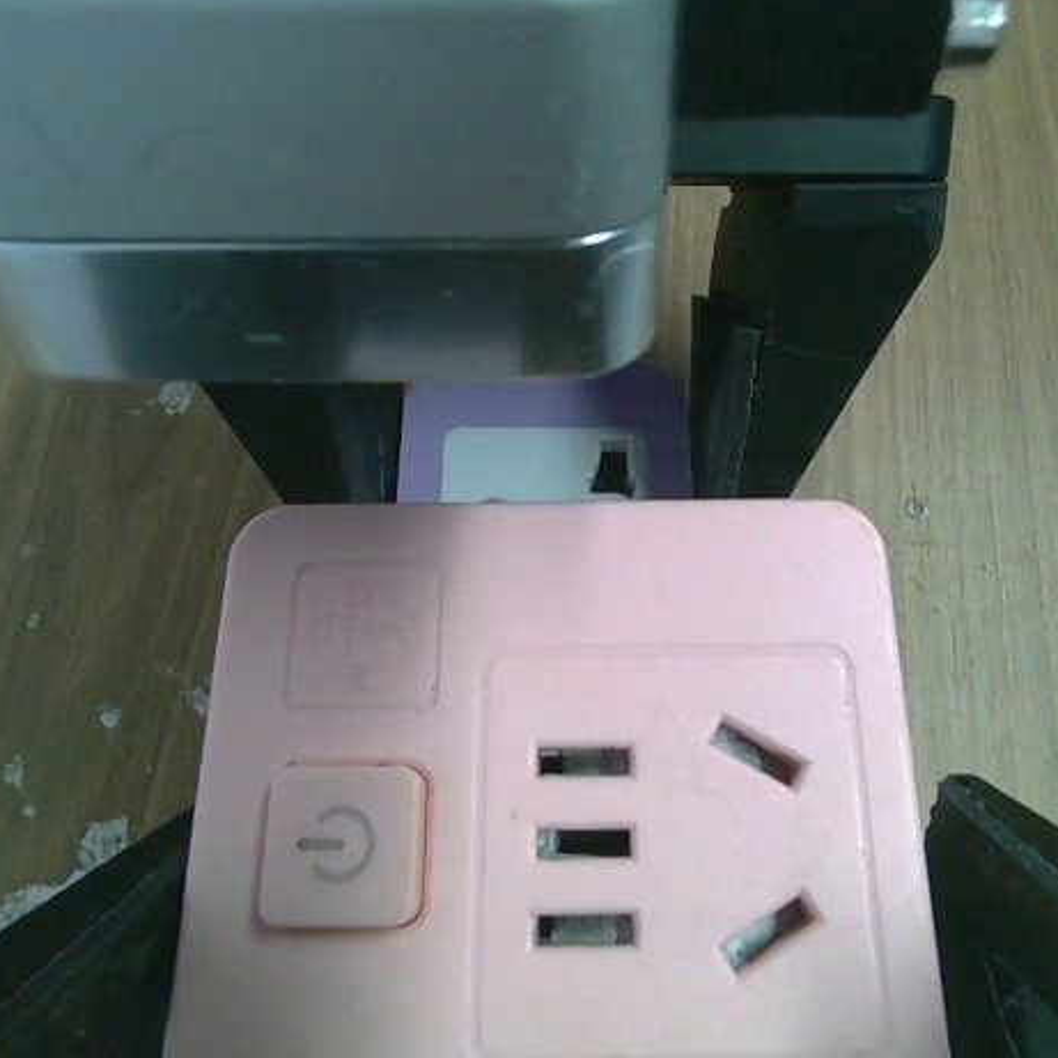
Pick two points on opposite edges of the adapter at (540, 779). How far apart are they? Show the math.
Real span ≈ 5.8 cm
Endpoints: (200, 779), (912, 779)
Span in the image = 912 - 200 = 712 px
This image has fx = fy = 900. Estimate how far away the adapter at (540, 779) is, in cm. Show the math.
Distance from the camera = focal length · real span / span in the image = 900 · 5.8 / 712 = 7.3 cm
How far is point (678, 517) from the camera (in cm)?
8.1
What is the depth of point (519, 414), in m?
0.153
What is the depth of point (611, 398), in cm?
15.5
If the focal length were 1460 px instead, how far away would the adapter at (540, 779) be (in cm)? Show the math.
Distance from the camera = focal length · real span / span in the image = 1460 · 5.8 / 712 = 11.9 cm
